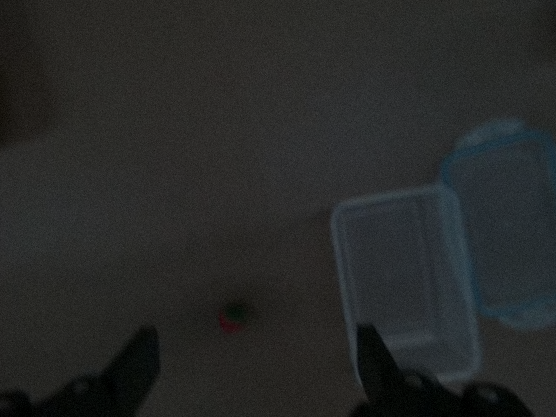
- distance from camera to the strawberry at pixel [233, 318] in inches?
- 15.8 in
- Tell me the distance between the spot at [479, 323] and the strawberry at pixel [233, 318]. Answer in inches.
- 11.4 in
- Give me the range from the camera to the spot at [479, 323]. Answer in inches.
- 15.5 in
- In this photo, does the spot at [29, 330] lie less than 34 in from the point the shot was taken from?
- Yes
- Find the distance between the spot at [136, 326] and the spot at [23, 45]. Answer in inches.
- 14.3 in
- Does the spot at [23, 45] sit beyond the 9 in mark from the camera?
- Yes
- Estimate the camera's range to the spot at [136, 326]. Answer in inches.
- 16.3 in
